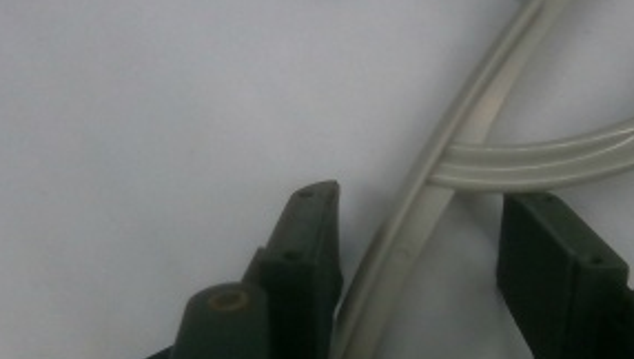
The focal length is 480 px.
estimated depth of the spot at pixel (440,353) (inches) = 4.1
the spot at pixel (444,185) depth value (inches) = 3.3
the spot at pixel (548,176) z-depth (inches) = 3.2
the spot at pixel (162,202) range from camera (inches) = 4.7
